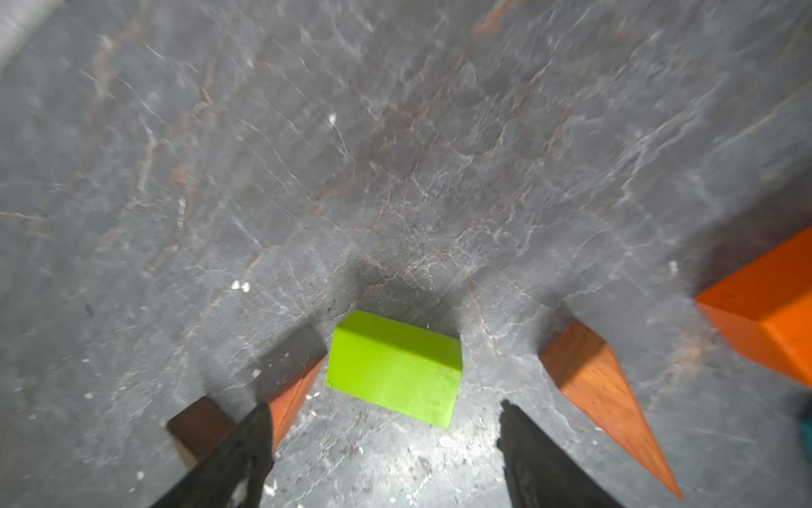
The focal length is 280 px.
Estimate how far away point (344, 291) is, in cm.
16.1
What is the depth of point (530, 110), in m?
0.13
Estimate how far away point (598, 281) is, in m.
0.13
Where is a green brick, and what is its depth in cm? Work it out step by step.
Pixel: (396, 364)
Opposite edges: (331, 347), (459, 386)
Apparent size = sqrt((459 - 331)^2 + (386 - 347)^2) = 134 px
Actual size: about 6.0 cm
Depth = focal length * actual size / apparent size = 280 * 6.0 / 134 = 12.5 cm
